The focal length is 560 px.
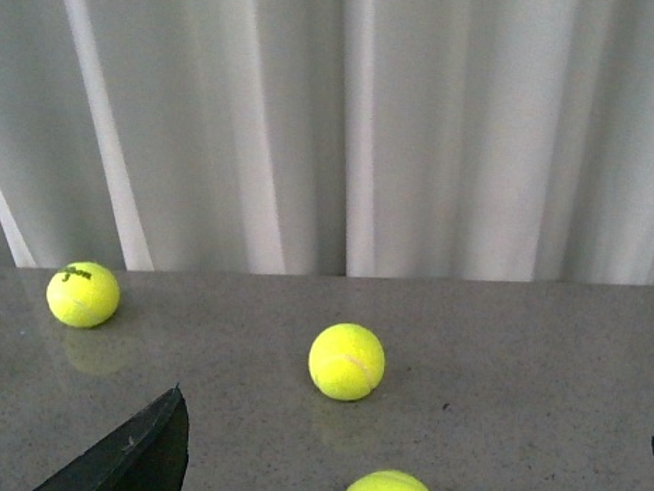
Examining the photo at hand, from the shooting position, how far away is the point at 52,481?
0.243 ft

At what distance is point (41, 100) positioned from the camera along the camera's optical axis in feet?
2.184

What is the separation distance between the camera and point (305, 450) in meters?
0.447

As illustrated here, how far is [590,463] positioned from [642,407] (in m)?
0.098

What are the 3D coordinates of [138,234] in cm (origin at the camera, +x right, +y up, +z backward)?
(-22.8, 1.3, -69.8)

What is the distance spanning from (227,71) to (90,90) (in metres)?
0.142

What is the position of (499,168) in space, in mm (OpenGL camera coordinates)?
(196, 88, -629)

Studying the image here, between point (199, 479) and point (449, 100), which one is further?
point (449, 100)

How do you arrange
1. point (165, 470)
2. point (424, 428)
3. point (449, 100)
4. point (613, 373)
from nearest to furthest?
point (165, 470)
point (424, 428)
point (613, 373)
point (449, 100)

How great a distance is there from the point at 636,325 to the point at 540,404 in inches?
7.64

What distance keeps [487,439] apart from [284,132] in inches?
14.92

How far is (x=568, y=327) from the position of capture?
23.40 inches

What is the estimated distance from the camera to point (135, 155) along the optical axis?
650 millimetres

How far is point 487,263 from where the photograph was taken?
2.263 feet

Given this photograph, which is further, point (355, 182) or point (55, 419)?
point (355, 182)

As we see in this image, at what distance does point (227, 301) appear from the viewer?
661mm

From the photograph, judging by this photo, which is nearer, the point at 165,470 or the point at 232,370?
the point at 165,470

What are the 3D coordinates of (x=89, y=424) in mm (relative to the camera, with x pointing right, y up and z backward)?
(-204, -154, -485)

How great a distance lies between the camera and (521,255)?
0.673 meters

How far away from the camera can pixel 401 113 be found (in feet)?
1.998

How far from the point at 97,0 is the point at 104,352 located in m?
0.342

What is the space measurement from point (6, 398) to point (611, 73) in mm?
690

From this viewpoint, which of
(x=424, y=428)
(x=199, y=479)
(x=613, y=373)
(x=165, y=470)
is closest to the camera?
(x=165, y=470)
